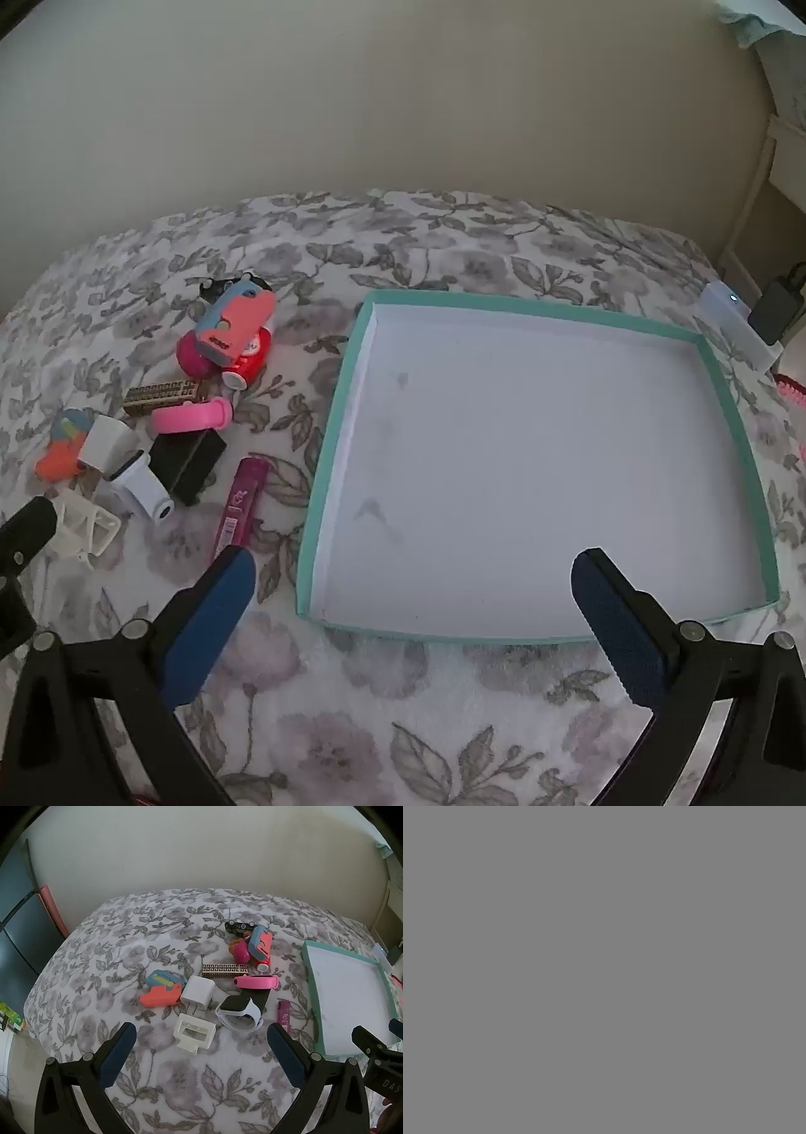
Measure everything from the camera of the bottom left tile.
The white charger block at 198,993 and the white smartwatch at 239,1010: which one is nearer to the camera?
the white smartwatch
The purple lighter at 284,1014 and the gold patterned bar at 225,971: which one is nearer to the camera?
the purple lighter
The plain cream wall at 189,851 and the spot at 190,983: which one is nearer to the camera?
the spot at 190,983
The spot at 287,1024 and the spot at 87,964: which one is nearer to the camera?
the spot at 287,1024
